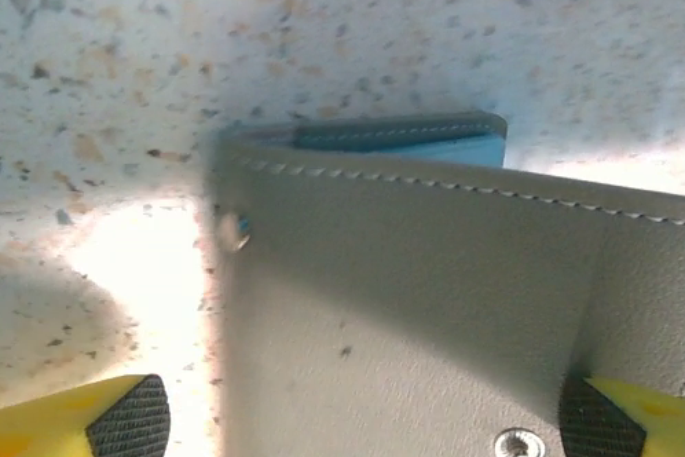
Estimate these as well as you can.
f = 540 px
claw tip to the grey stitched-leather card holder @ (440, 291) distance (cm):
2.4
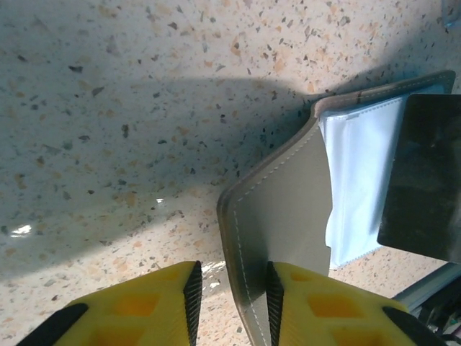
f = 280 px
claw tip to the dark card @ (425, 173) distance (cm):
10.7
